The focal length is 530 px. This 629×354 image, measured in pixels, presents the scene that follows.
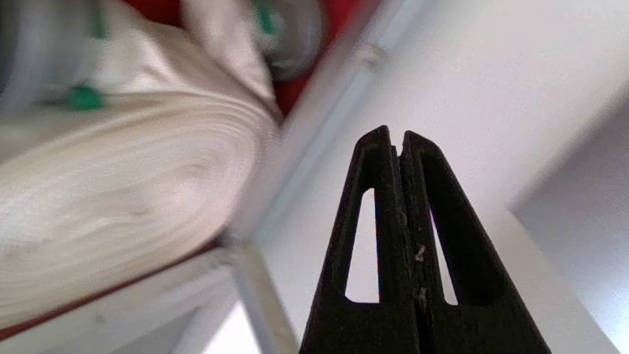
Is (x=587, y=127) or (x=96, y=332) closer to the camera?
(x=587, y=127)

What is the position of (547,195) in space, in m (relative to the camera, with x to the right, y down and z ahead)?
(0.128, 0.010, 0.278)

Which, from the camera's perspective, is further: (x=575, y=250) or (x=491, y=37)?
(x=491, y=37)

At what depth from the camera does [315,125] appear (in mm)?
428

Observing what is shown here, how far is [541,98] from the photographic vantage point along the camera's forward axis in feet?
1.011

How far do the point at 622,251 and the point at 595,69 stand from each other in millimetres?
104

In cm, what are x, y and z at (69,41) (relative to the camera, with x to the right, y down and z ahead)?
(-13.5, -7.5, 29.7)

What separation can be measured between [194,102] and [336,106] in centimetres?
10.9

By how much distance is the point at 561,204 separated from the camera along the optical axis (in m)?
0.271

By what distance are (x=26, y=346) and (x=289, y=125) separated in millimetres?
258

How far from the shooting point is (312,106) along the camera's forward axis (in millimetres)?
425

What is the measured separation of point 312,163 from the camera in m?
0.456

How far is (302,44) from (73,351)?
1.042 feet

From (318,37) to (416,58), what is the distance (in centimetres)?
12.1

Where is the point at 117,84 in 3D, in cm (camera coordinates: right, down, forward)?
(-12.7, -6.0, 34.7)

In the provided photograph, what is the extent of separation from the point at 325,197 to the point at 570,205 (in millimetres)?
222

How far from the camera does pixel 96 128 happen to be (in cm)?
33.8

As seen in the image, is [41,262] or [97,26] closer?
[97,26]

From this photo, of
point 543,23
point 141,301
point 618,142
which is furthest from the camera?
point 141,301

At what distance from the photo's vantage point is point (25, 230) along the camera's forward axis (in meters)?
0.362

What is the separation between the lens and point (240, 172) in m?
0.478

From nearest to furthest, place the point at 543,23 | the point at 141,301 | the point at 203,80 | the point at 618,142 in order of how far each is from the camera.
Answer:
1. the point at 618,142
2. the point at 543,23
3. the point at 203,80
4. the point at 141,301

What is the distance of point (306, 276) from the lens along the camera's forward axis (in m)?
0.476
